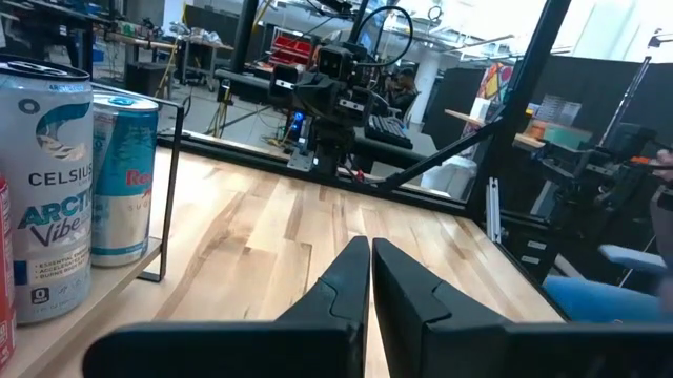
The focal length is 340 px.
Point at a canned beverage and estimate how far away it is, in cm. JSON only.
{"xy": [124, 113], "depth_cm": 24.2}
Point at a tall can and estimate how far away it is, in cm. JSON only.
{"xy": [45, 92], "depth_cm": 17.5}
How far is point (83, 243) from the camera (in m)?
0.223
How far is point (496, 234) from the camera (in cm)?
70.4
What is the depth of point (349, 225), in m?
0.569
